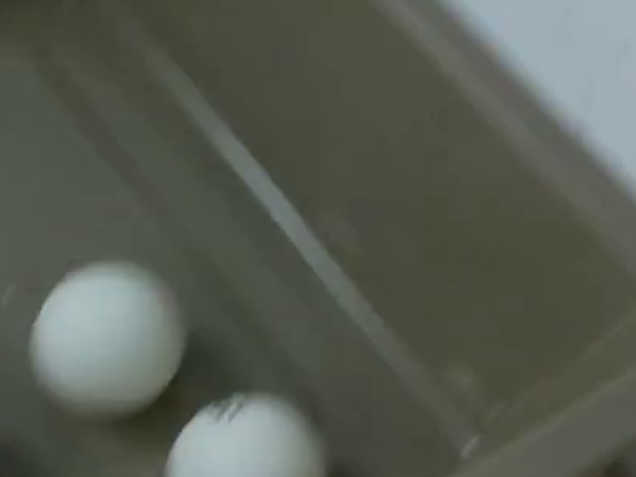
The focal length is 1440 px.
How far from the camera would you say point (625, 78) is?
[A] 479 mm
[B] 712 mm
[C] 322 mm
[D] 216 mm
[C] 322 mm

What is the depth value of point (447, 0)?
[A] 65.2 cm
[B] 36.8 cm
[B] 36.8 cm

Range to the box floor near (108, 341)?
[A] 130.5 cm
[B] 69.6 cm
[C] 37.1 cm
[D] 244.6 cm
[C] 37.1 cm

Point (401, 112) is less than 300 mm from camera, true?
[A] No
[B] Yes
[A] No

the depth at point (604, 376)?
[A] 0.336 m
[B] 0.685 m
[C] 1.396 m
[A] 0.336 m

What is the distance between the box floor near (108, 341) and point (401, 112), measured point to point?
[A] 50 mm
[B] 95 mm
[B] 95 mm

